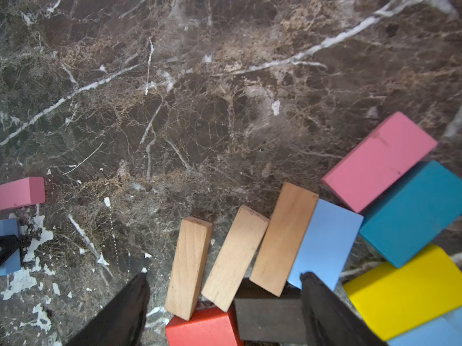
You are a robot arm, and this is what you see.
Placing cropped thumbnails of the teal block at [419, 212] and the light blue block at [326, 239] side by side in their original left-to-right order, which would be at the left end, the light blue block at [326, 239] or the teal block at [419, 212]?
the light blue block

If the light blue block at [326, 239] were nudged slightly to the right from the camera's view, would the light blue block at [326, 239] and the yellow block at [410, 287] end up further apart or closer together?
closer together

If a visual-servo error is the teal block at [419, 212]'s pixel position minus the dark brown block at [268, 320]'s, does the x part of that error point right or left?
right

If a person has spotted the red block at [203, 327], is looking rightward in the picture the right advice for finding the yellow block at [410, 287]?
yes

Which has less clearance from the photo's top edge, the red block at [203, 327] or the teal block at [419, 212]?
the teal block

